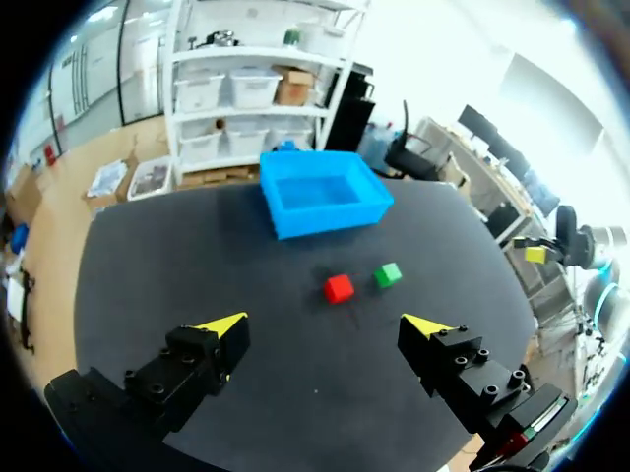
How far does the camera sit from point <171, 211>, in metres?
Roughly 0.315 m from the viewpoint.
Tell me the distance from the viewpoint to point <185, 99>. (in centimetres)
Somewhere near 78.8 cm.
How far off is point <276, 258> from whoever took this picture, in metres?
About 0.326 m.
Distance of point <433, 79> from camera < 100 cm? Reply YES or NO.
NO
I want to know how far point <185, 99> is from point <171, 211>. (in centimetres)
Straight line: 103.0 cm.
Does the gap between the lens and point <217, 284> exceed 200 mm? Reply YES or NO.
YES
